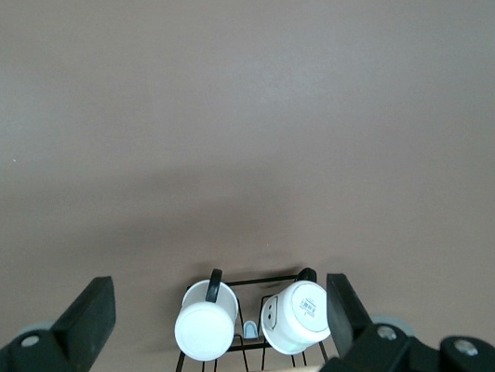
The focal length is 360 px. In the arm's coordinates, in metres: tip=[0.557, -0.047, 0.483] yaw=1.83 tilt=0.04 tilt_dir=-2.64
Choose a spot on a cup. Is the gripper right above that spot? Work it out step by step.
Cup: at (204, 325)
Going straight down, the gripper lands at: (239, 163)
Error right in the image ≈ -0.052 m
Error up in the image ≈ -0.222 m
Image right, in the arm's axes = (cos(yaw), sin(yaw)) = (cos(1.83), sin(1.83)) = (-0.256, 0.967)
Image up, in the arm's axes = (-sin(yaw), cos(yaw)) = (-0.967, -0.256)
Move = error right × image right + error up × image up = -0.052 × (-0.256, 0.967) + (-0.222) × (-0.967, -0.256) = (0.228, 0.007) m
Goal = tip + move = (0.557, -0.047) + (0.228, 0.007) = (0.785, -0.040) m
Distance to move = √(0.228² + 0.007²) = 0.228 m
Lined up (within 0.02 m)? 0.228 ≥ 0.02, so no
